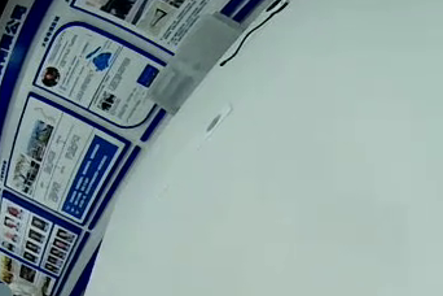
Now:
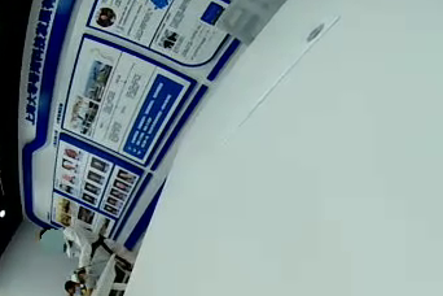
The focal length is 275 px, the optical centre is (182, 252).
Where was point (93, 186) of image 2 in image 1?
[34, 244]
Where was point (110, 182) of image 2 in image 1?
[50, 241]
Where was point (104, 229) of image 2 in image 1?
[45, 287]
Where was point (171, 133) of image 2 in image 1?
[107, 192]
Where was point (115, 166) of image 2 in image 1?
[55, 225]
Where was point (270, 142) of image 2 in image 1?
[169, 223]
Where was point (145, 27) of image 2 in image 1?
[86, 89]
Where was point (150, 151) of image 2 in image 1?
[88, 210]
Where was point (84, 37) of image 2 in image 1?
[30, 95]
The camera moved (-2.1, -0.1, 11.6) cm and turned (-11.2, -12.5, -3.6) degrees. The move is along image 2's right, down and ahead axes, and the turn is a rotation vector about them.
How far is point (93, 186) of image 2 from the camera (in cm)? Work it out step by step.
In image 1: (34, 244)
Lens distortion: too large to triangulate
Depth ≈ 324.0 cm
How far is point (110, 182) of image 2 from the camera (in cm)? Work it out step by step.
In image 1: (50, 241)
Lens distortion: too large to triangulate
Depth ≈ 313.2 cm
